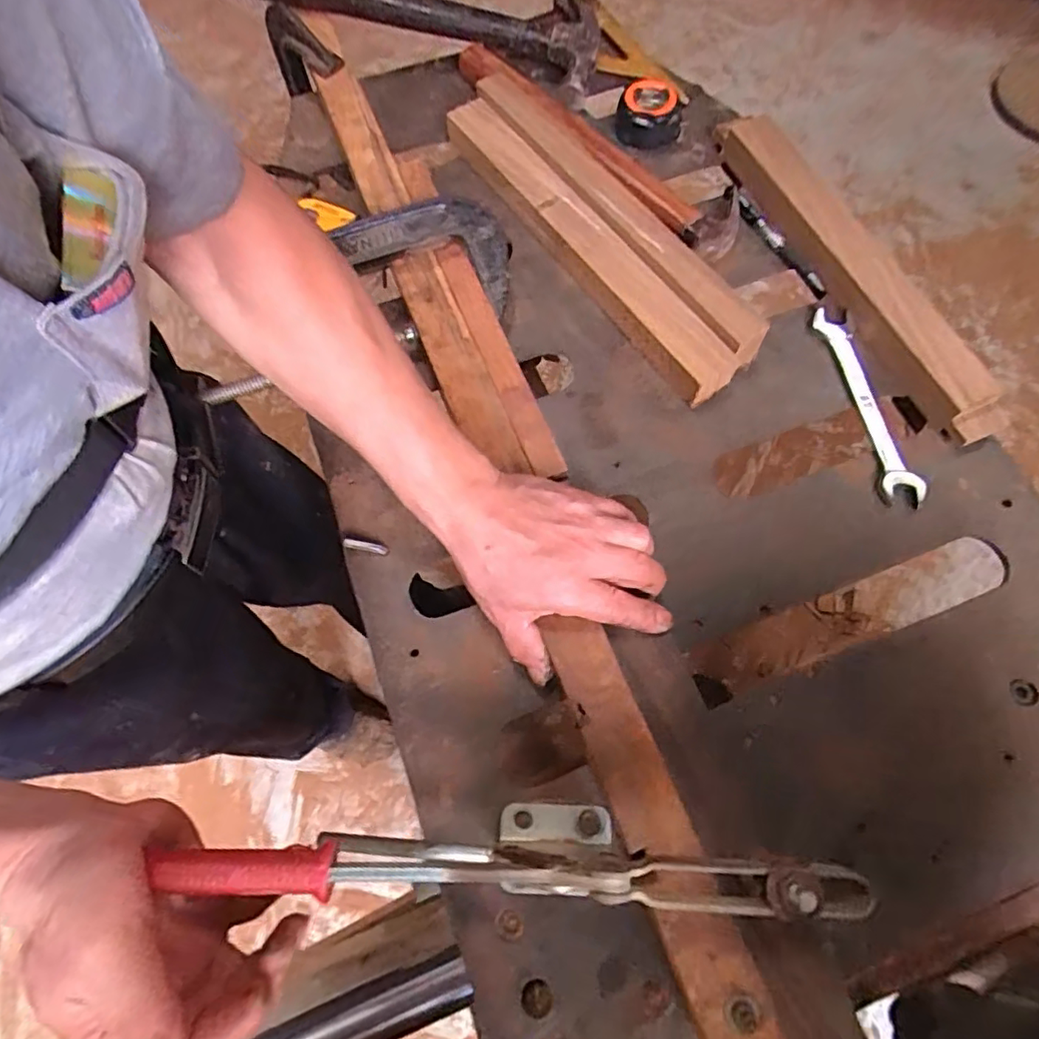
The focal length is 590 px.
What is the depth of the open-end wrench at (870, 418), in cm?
47.7
